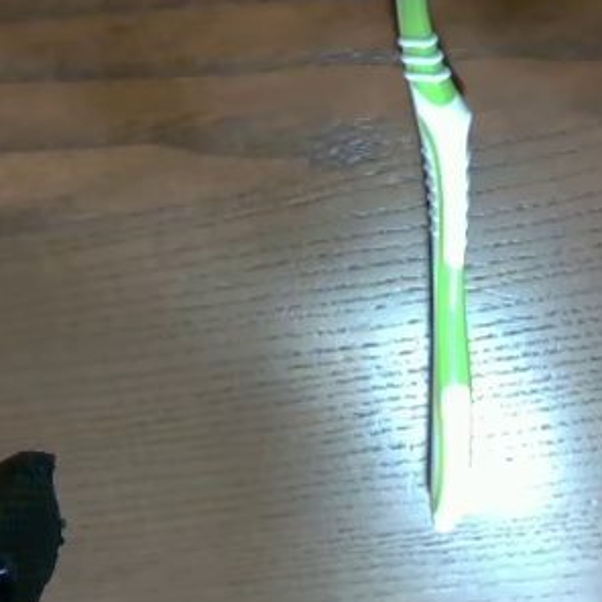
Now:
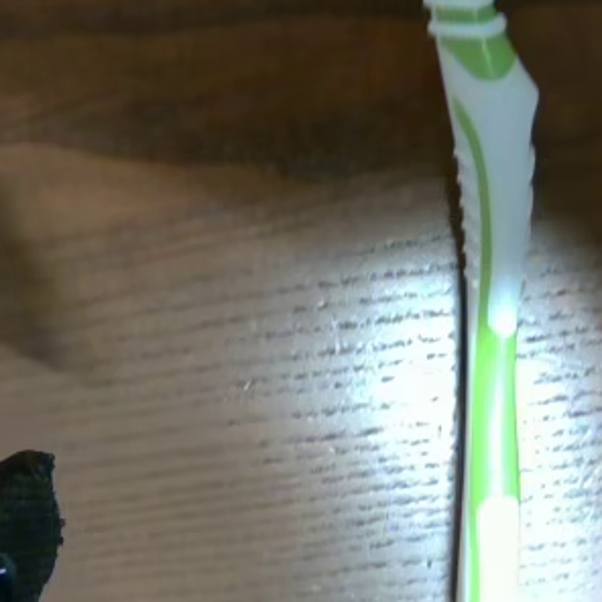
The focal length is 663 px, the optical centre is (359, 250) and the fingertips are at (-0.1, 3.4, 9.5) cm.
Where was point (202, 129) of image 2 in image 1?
[264, 135]
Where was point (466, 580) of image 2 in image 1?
[436, 459]
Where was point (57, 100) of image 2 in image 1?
[173, 116]
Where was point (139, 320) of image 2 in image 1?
[216, 263]
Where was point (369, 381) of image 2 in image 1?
[368, 308]
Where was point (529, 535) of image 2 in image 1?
[482, 426]
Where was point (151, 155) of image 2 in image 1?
[230, 152]
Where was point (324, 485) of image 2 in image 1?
[337, 385]
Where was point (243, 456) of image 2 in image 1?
[281, 363]
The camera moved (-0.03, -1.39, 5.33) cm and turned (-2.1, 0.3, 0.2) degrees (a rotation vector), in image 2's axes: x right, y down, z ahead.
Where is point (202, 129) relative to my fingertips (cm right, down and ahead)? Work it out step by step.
Same point in image 1: (264, 135)
Lens distortion: small
Without the rotation = (264, 135) rotated by (2.1, -0.3, -0.2) degrees = (259, 110)
Parallax in x = 259 - 202 = 57 px
Pixels from centre = 259 - 359 = -100 px
Depth = (focal length * move right - pixels from centre * move ahead) / parallax = (663 * (-0.03) - (-100) * 5.33) / 57 = (-19.89 - (-533)) / 57 = 513.11 / 57 = 9.0 cm
Right of the camera = (x - centre x) * depth / focal length = (202 - 359) * 9.0 / 663 = -2.1 cm
Down from the camera = (y - centre y) * depth / focal length = (129 - 250) * 9.0 / 663 = -1.6 cm
Offset = (right, down, depth) - fingertips = (-2.1, -1.6, 9.0) - (-0.1, 3.4, 9.5) = (-2.0, -5.0, -0.5) cm
Between the fingers? no
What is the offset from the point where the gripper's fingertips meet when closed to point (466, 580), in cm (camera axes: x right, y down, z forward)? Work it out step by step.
Same point in image 1: (436, 459)
Lens distortion: small
Without the rotation = (436, 459) rotated by (2.1, -0.3, -0.2) degrees = (432, 432)
Parallax in y = 432 - 580 = -148 px
Pixels from centre = 432 - 250 = 182 px
Depth = (focal length * move down - pixels from centre * move ahead) / parallax = (663 * (-1.39) - 182 * 5.33) / (-148) = (-921.57 - 970.06) / (-148) = -1891.63 / (-148) = 12.8 cm
Right of the camera = (x - centre x) * depth / focal length = (466 - 359) * 12.8 / 663 = 2.1 cm
Down from the camera = (y - centre y) * depth / focal length = (580 - 250) * 12.8 / 663 = 6.4 cm
Offset = (right, down, depth) - fingertips = (2.1, 6.4, 12.8) - (-0.1, 3.4, 9.5) = (2.2, 3.0, 3.3) cm
Between the fingers? no
